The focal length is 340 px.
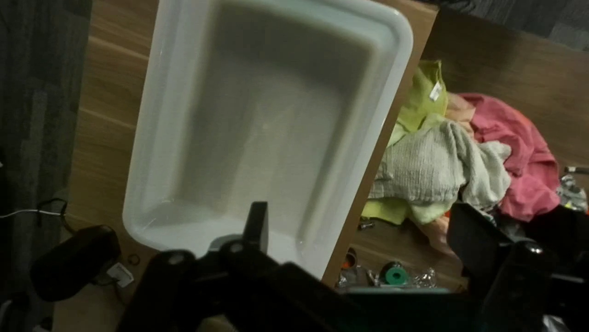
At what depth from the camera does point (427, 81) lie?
26.36 inches

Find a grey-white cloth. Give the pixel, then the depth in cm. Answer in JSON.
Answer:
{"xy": [423, 166], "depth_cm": 65.2}

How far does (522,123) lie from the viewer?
667mm

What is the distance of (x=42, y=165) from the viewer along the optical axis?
5.377ft

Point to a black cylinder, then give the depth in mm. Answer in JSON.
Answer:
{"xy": [76, 265], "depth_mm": 743}

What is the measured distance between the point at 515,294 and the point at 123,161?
85.6 centimetres

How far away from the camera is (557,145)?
0.698 m

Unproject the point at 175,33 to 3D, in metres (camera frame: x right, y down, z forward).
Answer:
(-0.132, -0.147, 0.370)

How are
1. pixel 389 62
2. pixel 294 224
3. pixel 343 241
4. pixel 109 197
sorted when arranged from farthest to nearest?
pixel 109 197
pixel 343 241
pixel 294 224
pixel 389 62

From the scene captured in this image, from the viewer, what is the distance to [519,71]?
668 millimetres

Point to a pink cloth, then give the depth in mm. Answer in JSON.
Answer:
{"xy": [519, 151], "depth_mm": 668}

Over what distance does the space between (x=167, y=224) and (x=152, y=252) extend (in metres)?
0.454

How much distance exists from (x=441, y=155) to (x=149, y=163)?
520mm

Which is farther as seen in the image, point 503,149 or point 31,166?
point 31,166

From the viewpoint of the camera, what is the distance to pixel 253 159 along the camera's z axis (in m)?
0.469

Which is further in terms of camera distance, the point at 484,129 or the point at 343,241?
the point at 484,129

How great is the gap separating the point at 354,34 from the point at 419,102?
0.366 meters

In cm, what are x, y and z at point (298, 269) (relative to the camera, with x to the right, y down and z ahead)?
(0.1, 2.9, 9.6)

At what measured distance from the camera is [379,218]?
769 millimetres

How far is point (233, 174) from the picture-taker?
0.485m
